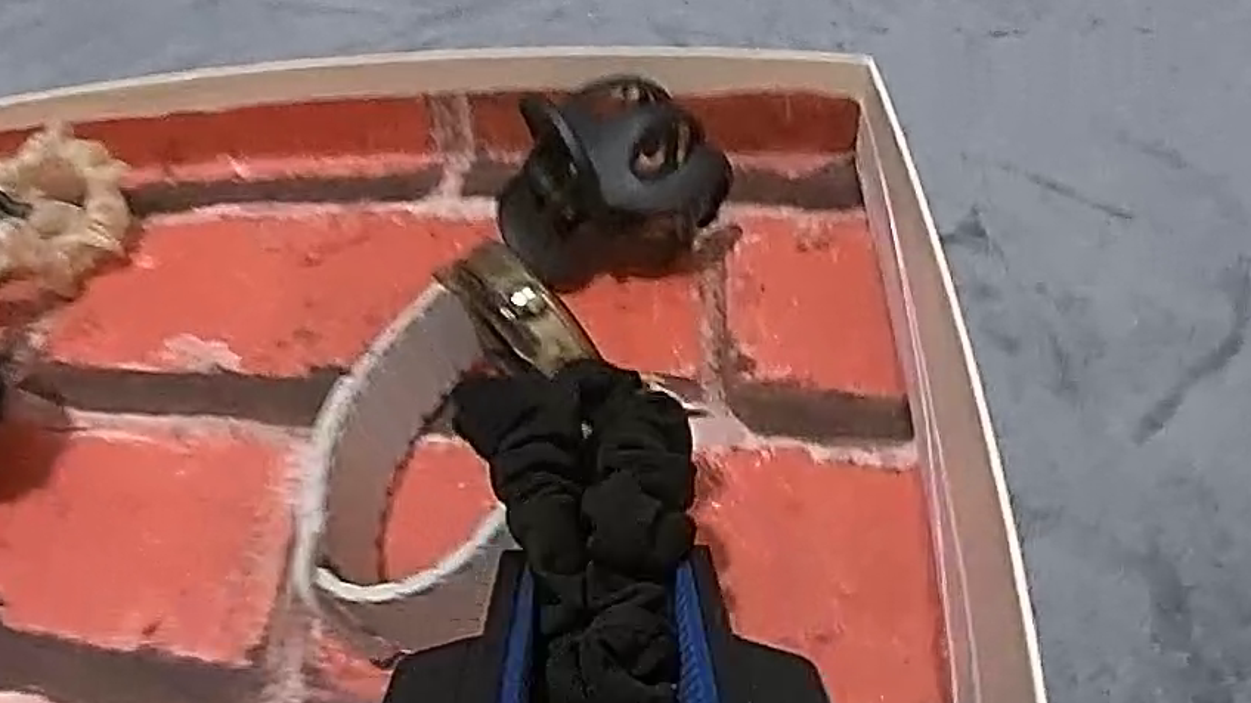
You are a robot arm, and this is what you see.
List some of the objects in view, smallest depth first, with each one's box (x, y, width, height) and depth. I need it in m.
white belt: [294, 242, 303, 418], 0.163 m
black hair claw clip: [498, 75, 235, 216], 0.205 m

